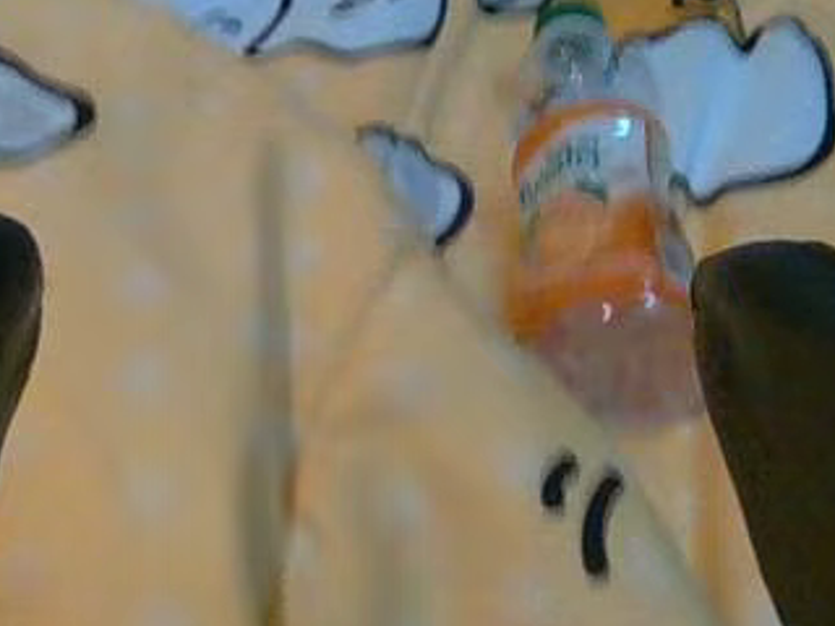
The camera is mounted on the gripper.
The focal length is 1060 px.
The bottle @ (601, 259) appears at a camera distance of 31.0 cm.
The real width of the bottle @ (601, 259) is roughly 4.7 cm.
